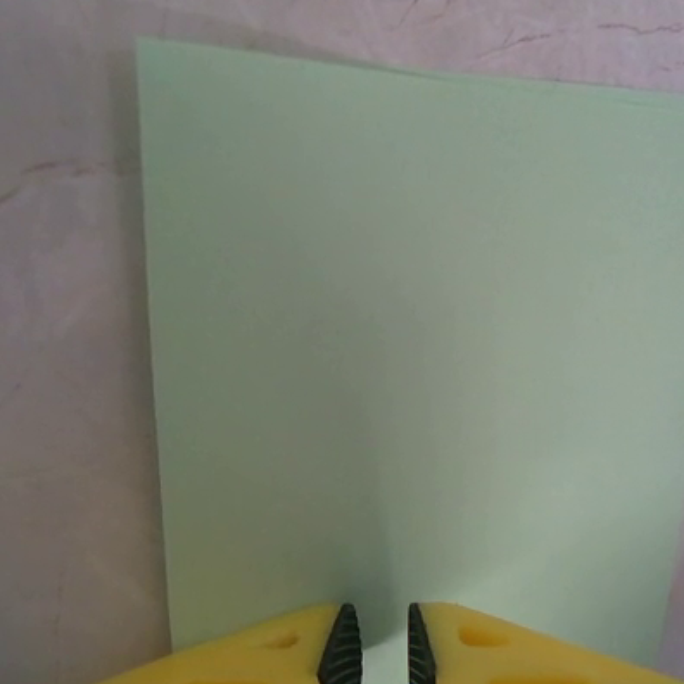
Operator: Within 2 cm, is the end effector aimed at the sheet located at x=432, y=344? (yes/no)
Robot: no
Operator: Report the distance the sheet located at x=432, y=344 lies ahead of the fingertips along the gripper's heading. (Unit: cm)
Robot: roughly 1.2 cm
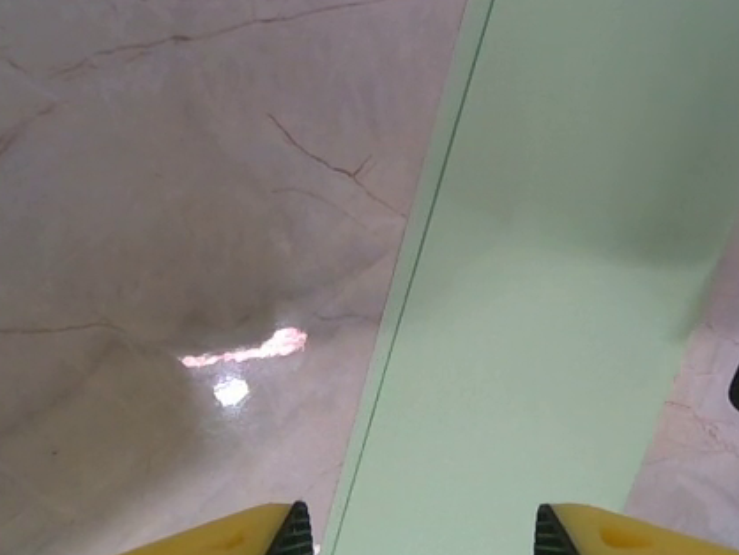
Operator: Report the distance the paper located at x=603, y=204 lies ahead of the fingertips along the gripper's heading. (Unit: cm)
Robot: roughly 6.5 cm
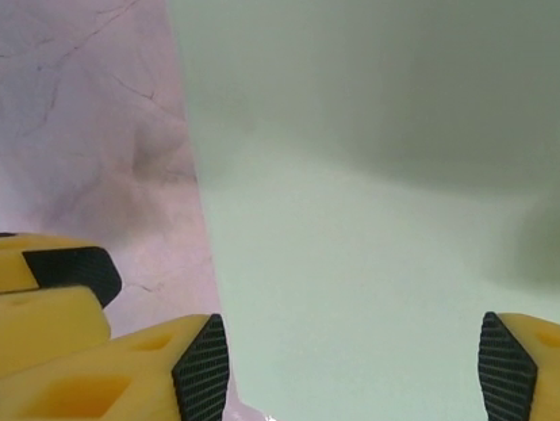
Operator: Report the distance the paper located at x=391, y=84 lies ahead of the fingertips along the gripper's heading. (Unit: cm)
Robot: roughly 3.4 cm
